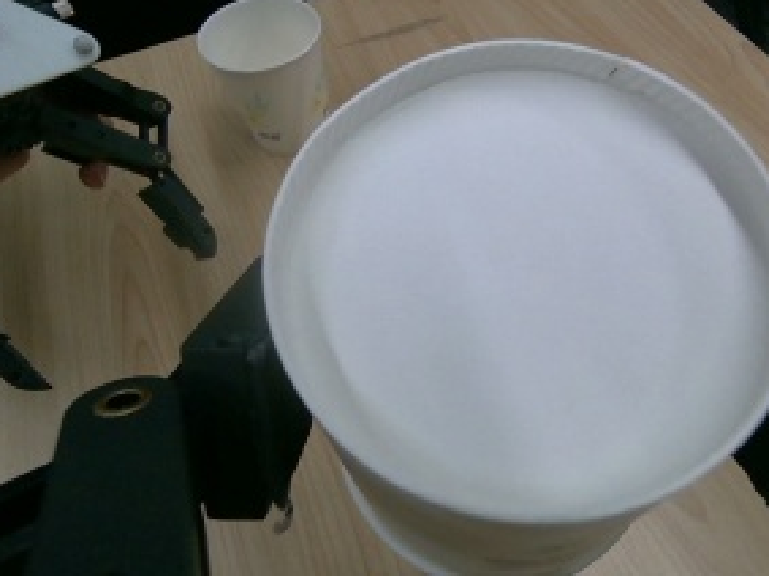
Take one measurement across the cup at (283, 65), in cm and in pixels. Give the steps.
Real size ≈ 6.6 cm
Opposite edges: (227, 97), (320, 45)
Size in pixels = sqrt((320 - 227)^2 + (97 - 45)^2) = 107 px
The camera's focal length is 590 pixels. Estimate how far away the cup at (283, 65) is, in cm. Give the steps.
Distance from the camera = focal length * real size / size in pixels = 590 * 6.6 / 107 = 36.4 cm
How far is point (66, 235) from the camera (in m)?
0.370
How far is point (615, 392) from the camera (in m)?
0.067
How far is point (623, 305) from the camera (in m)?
0.072
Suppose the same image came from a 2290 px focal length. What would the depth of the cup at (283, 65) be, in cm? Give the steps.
Distance from the camera = focal length * real size / size in pixels = 2290 * 6.6 / 107 = 141.3 cm
